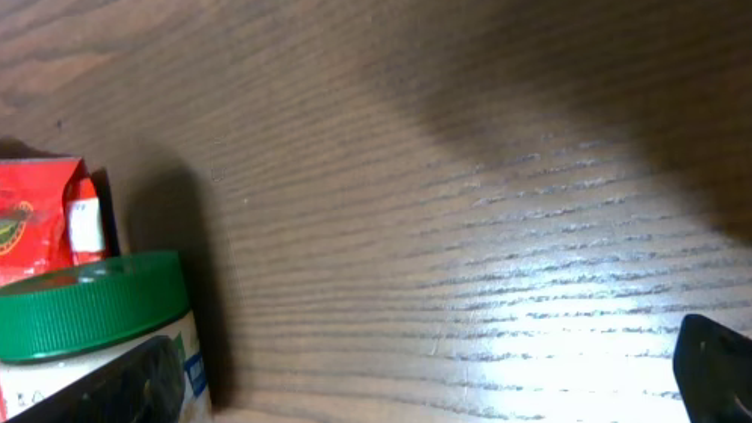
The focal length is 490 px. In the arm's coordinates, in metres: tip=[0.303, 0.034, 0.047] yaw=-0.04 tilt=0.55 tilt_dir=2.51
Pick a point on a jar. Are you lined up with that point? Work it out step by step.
Jar: at (76, 314)
Where the gripper would land: (507, 281)
Offset right in the image ≈ -0.136 m
Offset up in the image ≈ -0.018 m
Image right, in the arm's axes = (cos(yaw), sin(yaw)) = (cos(-0.04), sin(-0.04)) = (0.999, -0.040)
Image up, in the arm's axes = (-sin(yaw), cos(yaw)) = (0.040, 0.999)
Move = offset right × image right + offset up × image up = -0.136 × (0.999, -0.040) + (-0.018) × (0.040, 0.999) = (-0.137, -0.013) m
Target = tip + move = (0.303, 0.034) + (-0.137, -0.013) = (0.166, 0.021) m
Distance to move = √((-0.137)² + (-0.013)²) = 0.138 m
Lined up (within 0.02 m)? 0.138 ≥ 0.02, so no
